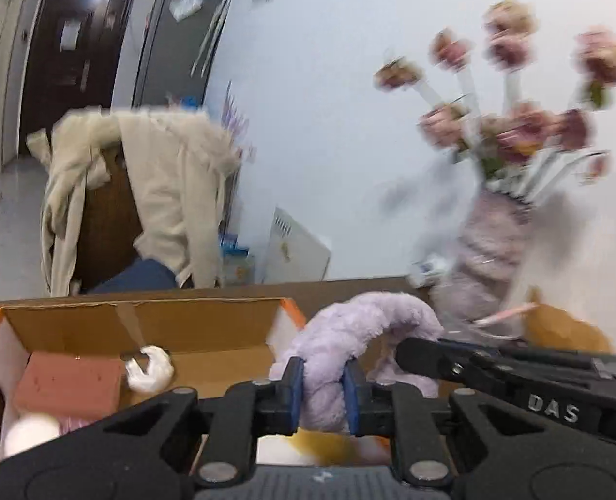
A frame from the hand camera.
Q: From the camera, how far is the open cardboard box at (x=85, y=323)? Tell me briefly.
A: The range from the camera to the open cardboard box at (x=85, y=323) is 12.4 in.
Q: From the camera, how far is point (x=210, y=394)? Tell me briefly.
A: The range from the camera to point (x=210, y=394) is 13.4 in.
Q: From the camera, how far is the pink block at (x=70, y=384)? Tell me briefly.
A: The range from the camera to the pink block at (x=70, y=384) is 10.1 in.
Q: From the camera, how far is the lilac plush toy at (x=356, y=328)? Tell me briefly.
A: The range from the camera to the lilac plush toy at (x=356, y=328) is 6.0 in.
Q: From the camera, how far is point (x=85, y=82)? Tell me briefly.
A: The range from the camera to point (x=85, y=82) is 130.0 in.
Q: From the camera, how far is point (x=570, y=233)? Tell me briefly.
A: The range from the camera to point (x=570, y=233) is 21.0 in.
